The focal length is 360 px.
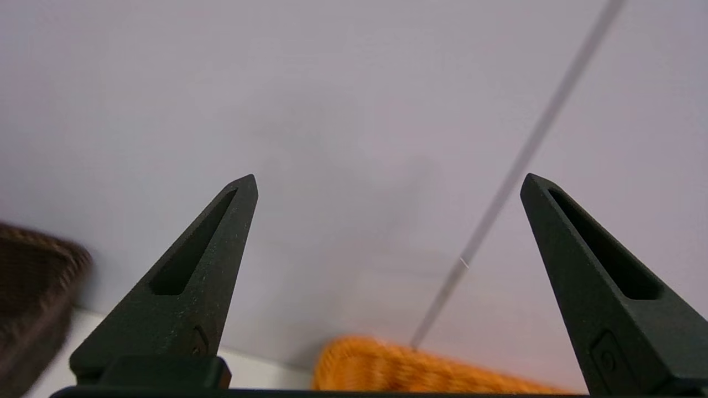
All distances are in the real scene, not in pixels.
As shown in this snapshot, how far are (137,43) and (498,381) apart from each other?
0.388 m

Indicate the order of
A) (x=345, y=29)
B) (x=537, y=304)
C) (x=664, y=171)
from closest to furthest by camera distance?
(x=345, y=29), (x=664, y=171), (x=537, y=304)

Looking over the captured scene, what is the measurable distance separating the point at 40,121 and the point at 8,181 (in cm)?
8.1

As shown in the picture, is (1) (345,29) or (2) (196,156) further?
(2) (196,156)

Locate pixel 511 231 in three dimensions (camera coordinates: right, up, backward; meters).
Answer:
(0.111, -0.020, -0.256)

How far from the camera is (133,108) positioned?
0.798 feet

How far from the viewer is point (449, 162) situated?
23.3 centimetres

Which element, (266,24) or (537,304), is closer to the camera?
(266,24)

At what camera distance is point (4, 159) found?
0.284 meters

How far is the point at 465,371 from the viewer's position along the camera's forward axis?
12.98 inches

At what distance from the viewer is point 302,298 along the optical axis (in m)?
0.324

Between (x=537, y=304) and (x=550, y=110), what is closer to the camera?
(x=550, y=110)

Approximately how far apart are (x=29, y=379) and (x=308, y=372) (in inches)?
9.50

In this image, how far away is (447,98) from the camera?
212 mm

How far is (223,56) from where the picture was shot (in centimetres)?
21.6

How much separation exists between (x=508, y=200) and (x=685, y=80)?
110mm

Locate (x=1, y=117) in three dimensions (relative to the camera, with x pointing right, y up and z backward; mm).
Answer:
(-261, 63, -263)

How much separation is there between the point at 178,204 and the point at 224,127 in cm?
8.5

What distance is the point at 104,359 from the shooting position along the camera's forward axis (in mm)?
63

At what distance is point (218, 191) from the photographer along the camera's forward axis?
0.270 m

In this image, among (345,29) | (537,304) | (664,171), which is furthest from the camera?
(537,304)

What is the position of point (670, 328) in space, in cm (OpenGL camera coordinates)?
(6.2, -2.5, -7.0)

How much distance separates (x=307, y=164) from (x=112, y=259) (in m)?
0.225
